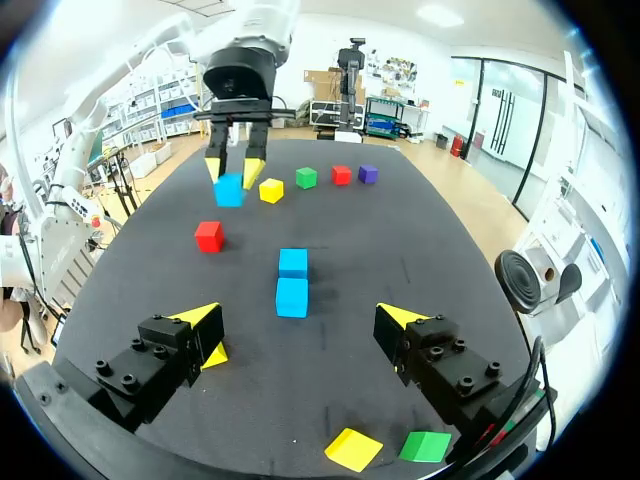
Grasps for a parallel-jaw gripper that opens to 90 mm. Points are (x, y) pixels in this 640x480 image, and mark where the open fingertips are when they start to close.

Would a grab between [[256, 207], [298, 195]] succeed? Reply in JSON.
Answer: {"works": false, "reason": "slips"}

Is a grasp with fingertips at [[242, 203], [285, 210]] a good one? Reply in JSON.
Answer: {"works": false, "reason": "misses"}

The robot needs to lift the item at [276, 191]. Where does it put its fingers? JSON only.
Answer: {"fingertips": [[257, 203], [284, 186]]}

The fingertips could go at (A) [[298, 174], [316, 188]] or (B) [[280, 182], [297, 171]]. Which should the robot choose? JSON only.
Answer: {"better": "A", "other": "misses"}

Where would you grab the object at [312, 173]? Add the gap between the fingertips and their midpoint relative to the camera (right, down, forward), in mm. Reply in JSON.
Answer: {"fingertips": [[287, 183], [324, 179]], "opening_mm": 77, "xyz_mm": [1, -101, 411]}

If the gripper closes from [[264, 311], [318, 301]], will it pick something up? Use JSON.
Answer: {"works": true}

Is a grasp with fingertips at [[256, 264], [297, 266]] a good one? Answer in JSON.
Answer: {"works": false, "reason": "misses"}

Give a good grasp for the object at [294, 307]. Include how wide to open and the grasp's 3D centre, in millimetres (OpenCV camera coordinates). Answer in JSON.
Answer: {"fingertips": [[268, 300], [315, 302]], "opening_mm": 50, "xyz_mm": [-14, 73, 212]}

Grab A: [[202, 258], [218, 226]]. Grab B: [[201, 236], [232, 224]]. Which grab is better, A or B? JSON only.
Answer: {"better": "A", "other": "slips"}

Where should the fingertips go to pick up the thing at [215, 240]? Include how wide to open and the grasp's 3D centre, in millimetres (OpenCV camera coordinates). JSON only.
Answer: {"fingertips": [[195, 249], [228, 235]], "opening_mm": 51, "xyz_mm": [-130, 14, 275]}

